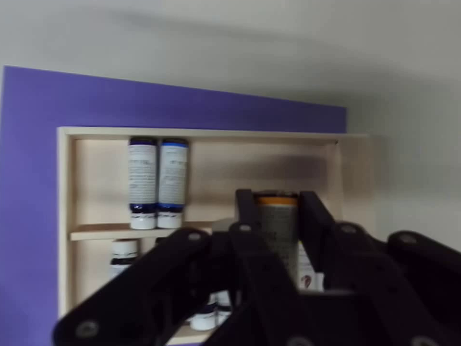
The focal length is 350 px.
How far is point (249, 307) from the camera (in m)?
0.09
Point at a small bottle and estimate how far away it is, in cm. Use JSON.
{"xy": [175, 145], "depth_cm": 30.9}
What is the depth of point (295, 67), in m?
0.36
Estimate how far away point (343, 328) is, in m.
0.08
